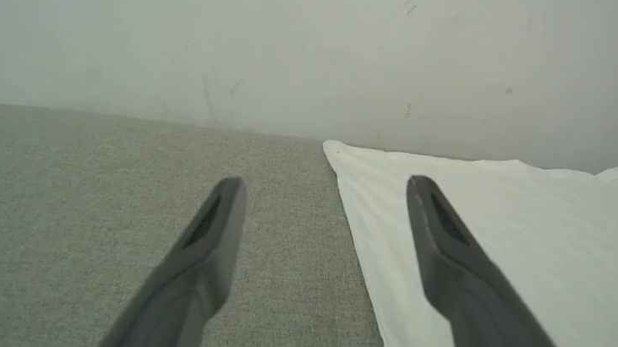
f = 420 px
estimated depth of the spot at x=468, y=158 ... 58.4 cm.
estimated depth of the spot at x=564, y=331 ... 23.1 cm.
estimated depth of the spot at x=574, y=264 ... 27.8 cm.
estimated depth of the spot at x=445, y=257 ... 7.8 cm.
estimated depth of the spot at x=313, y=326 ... 22.4 cm.
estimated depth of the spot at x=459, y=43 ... 48.9 cm.
